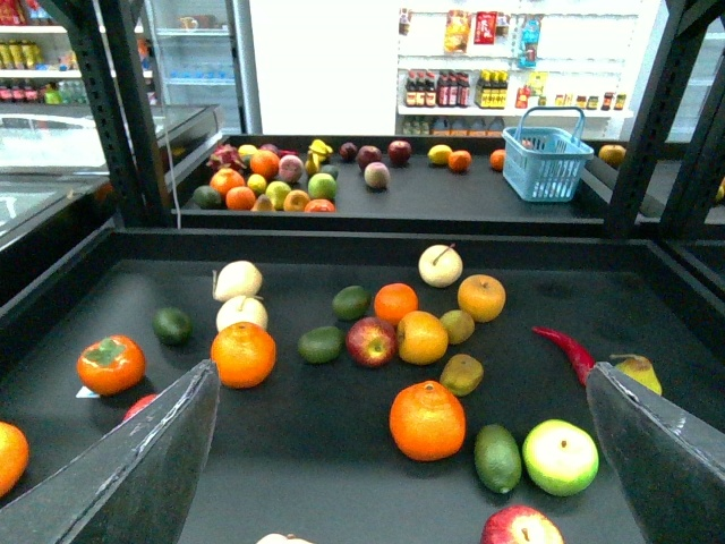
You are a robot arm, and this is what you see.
**Question:** Does the green apple at (560,452) have to shift right or left so it's in the horizontal middle of the photo?
**Answer:** Left

**Question:** Imagine someone sliding the red apple at (370,340) over to the red chili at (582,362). Right or left, in the image?
**Answer:** Right

**Question:** Would a 200 millimeters gap between the fingers be too small for the red apple at (370,340)?
**Answer:** No

**Question:** To place the dark green oval fruit at (321,345) at the red chili, which direction across the image would it travel, left or right?
**Answer:** Right

**Question:** Does the dark green oval fruit at (321,345) measure more than 40 millimeters in width?
**Answer:** Yes

